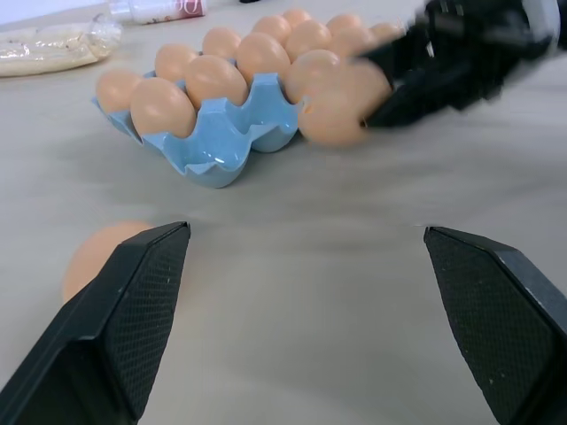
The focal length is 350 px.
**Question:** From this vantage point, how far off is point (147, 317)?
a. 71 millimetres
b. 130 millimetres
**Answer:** a

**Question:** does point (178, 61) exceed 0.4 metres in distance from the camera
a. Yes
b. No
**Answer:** b

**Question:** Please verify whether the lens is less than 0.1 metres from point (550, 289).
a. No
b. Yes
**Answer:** b

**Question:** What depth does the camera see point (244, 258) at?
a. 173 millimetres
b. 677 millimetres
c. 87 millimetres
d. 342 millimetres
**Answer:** a

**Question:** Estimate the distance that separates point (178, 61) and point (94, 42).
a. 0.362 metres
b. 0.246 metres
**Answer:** b

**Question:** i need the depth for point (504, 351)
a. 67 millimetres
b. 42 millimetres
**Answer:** a

